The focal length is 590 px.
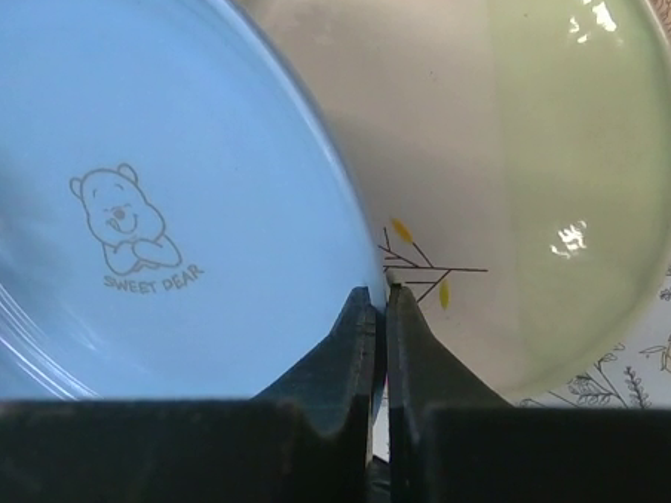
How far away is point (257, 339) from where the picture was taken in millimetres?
187

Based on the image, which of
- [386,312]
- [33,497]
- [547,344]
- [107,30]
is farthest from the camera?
[547,344]

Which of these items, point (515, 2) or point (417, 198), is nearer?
point (515, 2)

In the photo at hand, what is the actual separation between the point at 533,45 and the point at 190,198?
0.128 m

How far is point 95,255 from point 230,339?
56 mm

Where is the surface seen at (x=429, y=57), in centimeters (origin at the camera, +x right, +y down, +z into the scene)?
(3.7, -7.6, 22.3)

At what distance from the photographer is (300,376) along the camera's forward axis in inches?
3.50

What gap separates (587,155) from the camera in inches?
7.80

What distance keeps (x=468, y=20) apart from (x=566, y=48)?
3.8cm

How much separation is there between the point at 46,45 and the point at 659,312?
214mm

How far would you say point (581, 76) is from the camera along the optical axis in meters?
0.191

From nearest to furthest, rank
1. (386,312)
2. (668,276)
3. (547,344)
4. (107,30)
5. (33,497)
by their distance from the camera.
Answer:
1. (33,497)
2. (386,312)
3. (107,30)
4. (668,276)
5. (547,344)

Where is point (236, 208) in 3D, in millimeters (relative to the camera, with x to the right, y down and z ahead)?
(-27, -12, 166)

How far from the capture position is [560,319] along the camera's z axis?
8.78 inches

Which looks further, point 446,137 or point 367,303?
point 446,137

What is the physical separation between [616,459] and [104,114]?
16.9 cm

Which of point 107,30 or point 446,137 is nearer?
point 107,30

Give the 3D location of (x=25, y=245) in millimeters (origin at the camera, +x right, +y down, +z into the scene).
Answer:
(-111, -2, 219)

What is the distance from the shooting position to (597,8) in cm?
18.1

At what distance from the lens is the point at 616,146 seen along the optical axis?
191mm

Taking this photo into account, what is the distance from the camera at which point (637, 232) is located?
0.642ft

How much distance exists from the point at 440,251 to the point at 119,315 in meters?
0.124

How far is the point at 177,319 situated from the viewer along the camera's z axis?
20.2cm
